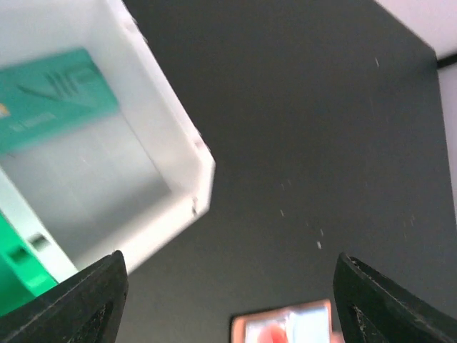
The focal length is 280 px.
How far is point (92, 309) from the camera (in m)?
0.072
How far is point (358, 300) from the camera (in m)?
0.076
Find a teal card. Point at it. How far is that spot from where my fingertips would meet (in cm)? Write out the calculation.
Where the fingertips would meet: at (230, 270), depth ≈ 9.6 cm
Teal card: at (51, 94), depth ≈ 20.8 cm
Forward = object depth − fingertip depth = 20.8 − 9.6 = 11.2 cm
Right of the fingertips ≈ -13.4 cm
Down from the fingertips ≈ -9.2 cm
Total distance = √(forward² + right² + down²) = √(11.2² + (-13.4)² + (-9.2)²) = 19.7 cm
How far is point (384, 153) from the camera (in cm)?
50.2
